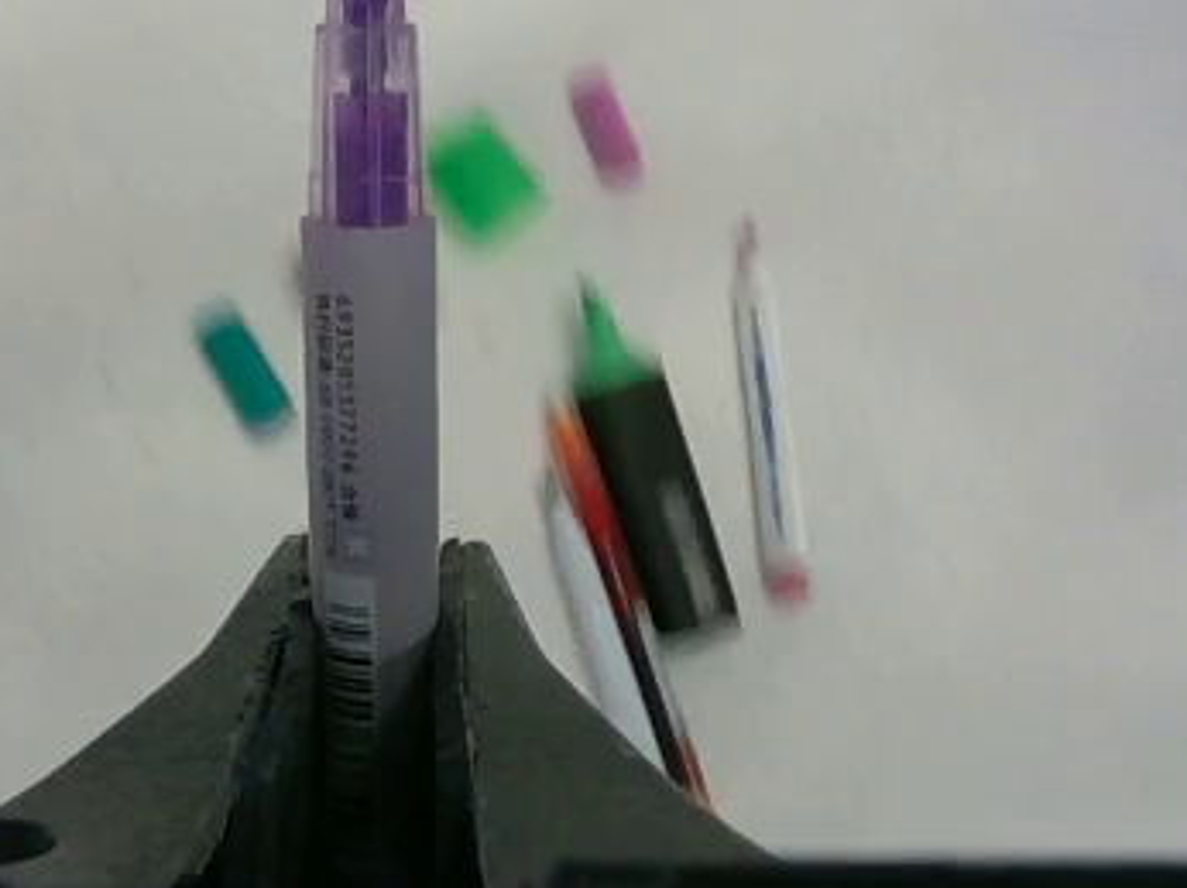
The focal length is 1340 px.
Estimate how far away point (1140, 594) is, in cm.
43.7
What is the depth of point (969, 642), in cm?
40.1
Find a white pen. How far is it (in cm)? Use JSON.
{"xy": [780, 516], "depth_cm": 37.6}
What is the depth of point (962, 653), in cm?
39.8
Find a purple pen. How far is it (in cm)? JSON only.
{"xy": [368, 231], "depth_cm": 10.1}
